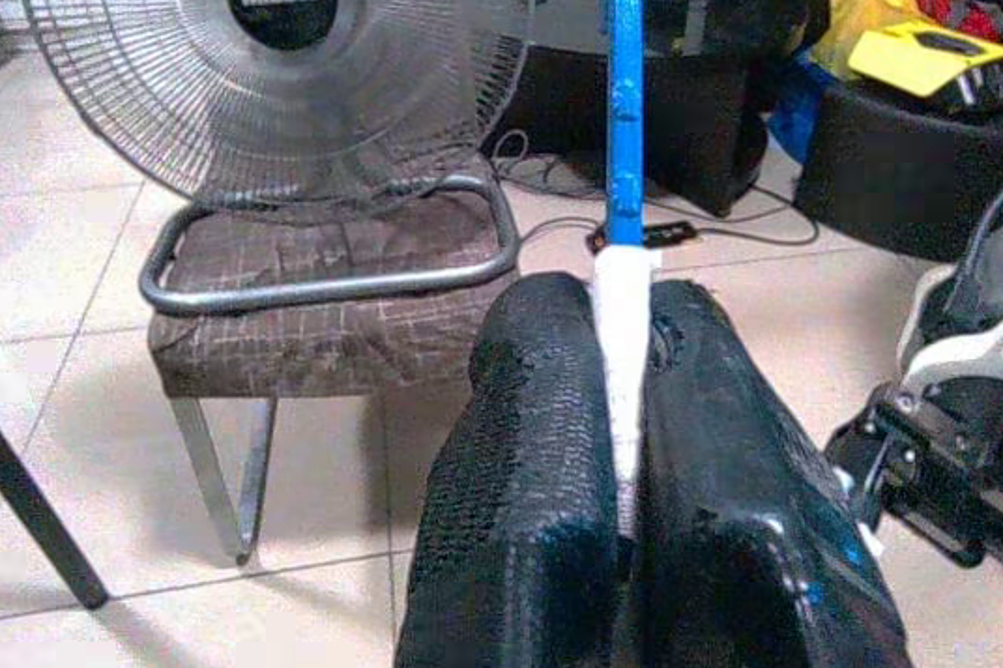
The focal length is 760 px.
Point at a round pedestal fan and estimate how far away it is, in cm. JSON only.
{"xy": [279, 8], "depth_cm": 70.0}
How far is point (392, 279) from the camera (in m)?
0.831
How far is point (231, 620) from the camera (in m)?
0.940
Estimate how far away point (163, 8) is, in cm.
68.8
